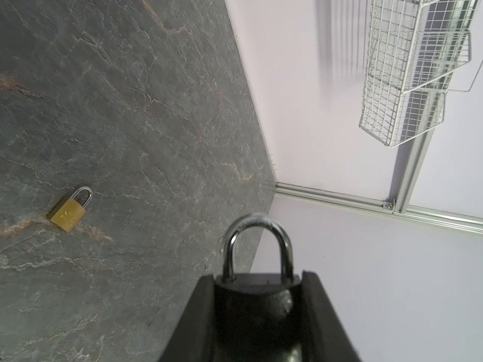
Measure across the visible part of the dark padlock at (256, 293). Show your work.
Physical size ≈ 2.9 cm
Edges: (215, 293), (300, 293)
Size in the image = 300 - 215 = 85 px
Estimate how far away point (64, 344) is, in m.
0.266
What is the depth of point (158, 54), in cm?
34.4
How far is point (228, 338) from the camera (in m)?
0.066
